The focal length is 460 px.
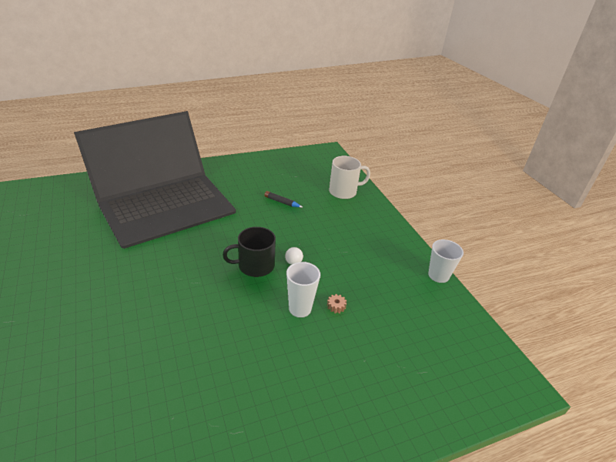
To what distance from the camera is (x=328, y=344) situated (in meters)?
0.93

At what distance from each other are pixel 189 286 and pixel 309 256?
0.979 feet

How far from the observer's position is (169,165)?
131.7 cm

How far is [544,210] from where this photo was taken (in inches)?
98.51

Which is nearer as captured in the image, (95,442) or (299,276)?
(95,442)

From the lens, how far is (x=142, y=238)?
1.13 metres

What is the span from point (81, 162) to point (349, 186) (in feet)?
6.08

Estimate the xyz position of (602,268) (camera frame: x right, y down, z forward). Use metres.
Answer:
(1.393, 0.177, 2.152)

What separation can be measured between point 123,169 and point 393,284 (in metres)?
0.79

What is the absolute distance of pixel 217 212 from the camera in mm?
1234

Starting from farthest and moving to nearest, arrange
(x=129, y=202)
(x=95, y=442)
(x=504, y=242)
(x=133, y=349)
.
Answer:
1. (x=504, y=242)
2. (x=129, y=202)
3. (x=133, y=349)
4. (x=95, y=442)

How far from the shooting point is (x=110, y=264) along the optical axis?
1.06m

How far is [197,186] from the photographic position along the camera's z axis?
132.0 cm

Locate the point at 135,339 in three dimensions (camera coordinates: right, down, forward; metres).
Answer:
(-0.344, 0.217, 0.906)

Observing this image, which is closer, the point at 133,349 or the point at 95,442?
the point at 95,442

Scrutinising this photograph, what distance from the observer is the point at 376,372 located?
2.917 feet

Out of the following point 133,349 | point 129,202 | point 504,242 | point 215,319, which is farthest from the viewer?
point 504,242

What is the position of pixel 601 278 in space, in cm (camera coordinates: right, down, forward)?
(135.2, 21.8, 209.5)

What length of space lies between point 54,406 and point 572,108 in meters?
2.67

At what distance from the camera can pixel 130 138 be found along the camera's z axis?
1256 millimetres

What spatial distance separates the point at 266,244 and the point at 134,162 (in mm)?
470

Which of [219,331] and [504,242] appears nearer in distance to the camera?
[219,331]

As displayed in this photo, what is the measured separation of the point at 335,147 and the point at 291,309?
783 millimetres
